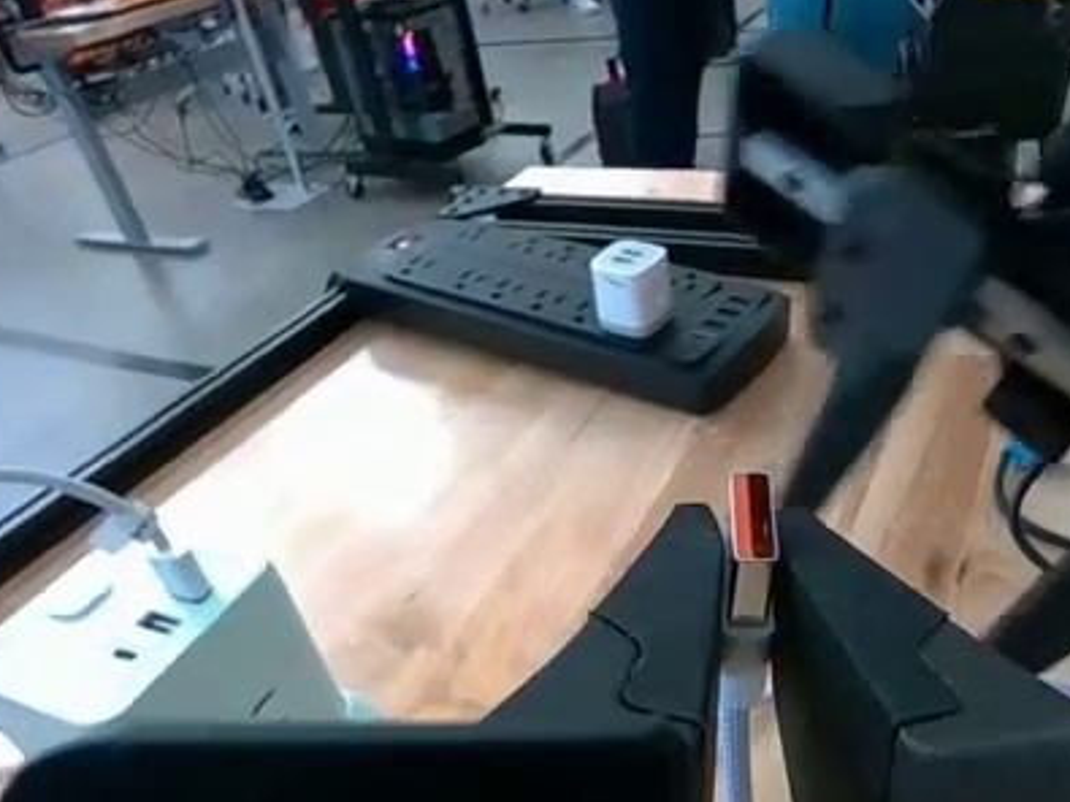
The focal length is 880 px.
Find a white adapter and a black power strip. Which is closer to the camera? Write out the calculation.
White adapter: pixel (632, 266), depth ≈ 45.5 cm
Black power strip: pixel (480, 283), depth ≈ 54.1 cm
Depths: 45.5 < 54.1
Closer to the camera: white adapter
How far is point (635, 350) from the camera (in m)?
0.467
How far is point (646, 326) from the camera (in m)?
0.470
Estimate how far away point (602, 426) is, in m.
0.465
